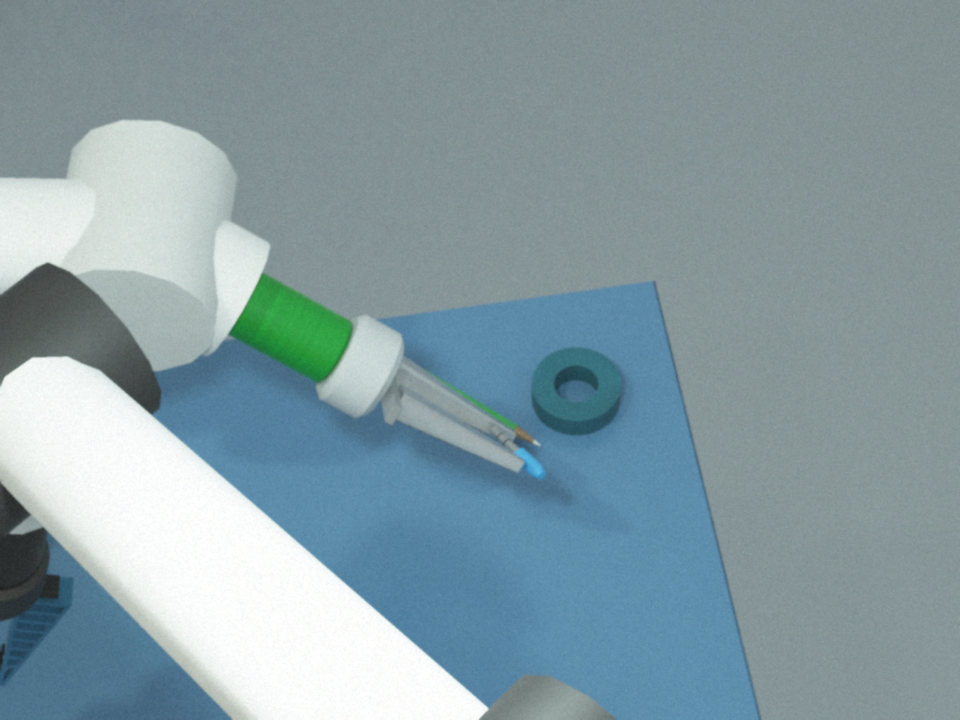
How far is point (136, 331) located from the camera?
1566mm

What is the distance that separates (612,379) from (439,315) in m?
0.147

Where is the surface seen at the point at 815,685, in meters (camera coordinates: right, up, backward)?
(0.360, -0.349, -2.691)

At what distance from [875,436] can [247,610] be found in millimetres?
1873

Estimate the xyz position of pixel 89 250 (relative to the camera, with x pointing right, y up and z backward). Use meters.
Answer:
(-0.238, 0.067, -1.527)

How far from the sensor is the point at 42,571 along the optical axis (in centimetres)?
143.3

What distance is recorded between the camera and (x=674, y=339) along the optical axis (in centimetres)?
295.5

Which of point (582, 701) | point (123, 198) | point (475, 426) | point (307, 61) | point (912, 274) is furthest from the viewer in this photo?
point (307, 61)

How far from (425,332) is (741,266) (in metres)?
1.208

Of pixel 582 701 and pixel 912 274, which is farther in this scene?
pixel 912 274

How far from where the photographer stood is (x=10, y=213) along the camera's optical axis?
1529 millimetres

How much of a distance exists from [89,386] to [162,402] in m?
0.576

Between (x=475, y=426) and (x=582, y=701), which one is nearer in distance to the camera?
(x=582, y=701)

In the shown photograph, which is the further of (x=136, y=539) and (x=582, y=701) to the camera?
(x=136, y=539)

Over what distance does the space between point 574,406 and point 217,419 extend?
260 mm

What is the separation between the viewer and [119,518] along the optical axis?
3.822 feet

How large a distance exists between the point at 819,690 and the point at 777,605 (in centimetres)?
11.1

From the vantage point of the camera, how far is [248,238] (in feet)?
5.211

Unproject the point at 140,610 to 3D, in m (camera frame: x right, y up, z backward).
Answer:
(-0.155, -0.114, -1.145)

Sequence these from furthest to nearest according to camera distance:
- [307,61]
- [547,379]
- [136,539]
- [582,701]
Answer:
[307,61] > [547,379] > [136,539] > [582,701]

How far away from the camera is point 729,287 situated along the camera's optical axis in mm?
2997

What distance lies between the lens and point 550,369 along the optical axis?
181.8 centimetres

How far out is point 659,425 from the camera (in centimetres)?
181.1
